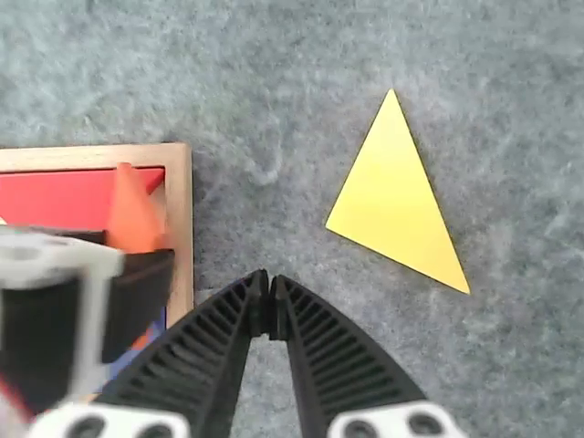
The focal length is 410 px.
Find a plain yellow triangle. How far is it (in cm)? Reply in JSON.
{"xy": [397, 202], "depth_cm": 18.3}
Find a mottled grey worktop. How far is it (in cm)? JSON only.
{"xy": [275, 74], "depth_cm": 19.9}
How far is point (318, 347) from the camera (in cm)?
9.8
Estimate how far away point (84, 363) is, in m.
0.116
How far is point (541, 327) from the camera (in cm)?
18.1
